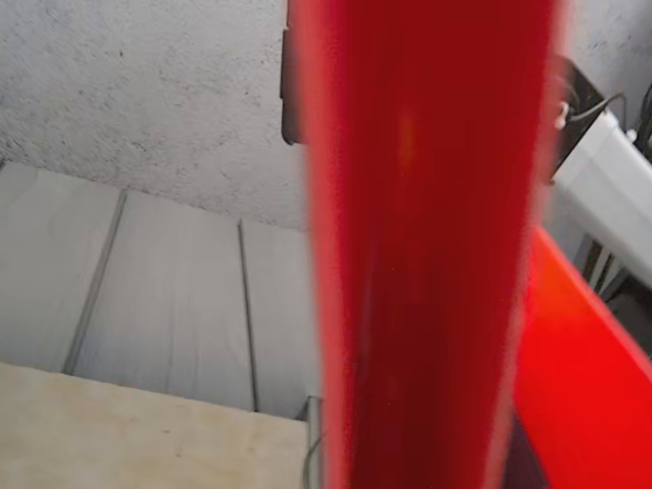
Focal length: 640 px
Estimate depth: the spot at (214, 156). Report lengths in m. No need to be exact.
0.70 metres from the camera.
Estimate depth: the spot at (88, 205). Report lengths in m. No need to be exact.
0.71 metres from the camera.
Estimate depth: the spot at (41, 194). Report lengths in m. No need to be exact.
0.70 metres from the camera.
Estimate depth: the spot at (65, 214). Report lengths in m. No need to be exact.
0.71 metres from the camera.
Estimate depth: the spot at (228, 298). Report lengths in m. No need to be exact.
0.76 metres from the camera.
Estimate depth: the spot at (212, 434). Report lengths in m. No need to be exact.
0.71 metres from the camera.
